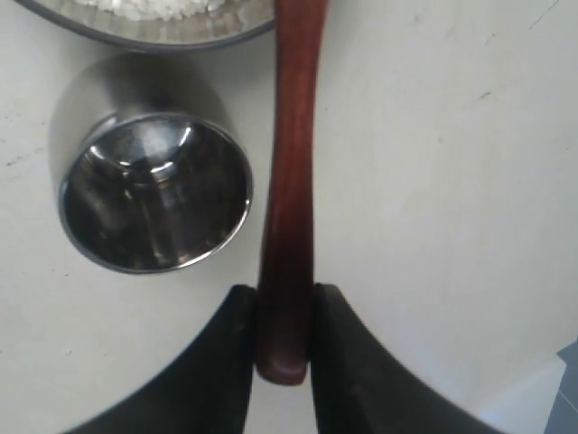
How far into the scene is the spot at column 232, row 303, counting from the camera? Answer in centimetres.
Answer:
10.2 centimetres
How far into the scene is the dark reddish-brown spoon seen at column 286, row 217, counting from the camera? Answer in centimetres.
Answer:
10.4 centimetres
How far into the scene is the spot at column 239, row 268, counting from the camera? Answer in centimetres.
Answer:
29.6 centimetres
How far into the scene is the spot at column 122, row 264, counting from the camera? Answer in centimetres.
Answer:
16.5 centimetres
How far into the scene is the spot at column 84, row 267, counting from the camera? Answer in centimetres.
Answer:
25.0 centimetres
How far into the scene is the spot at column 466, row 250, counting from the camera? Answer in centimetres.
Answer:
38.5 centimetres
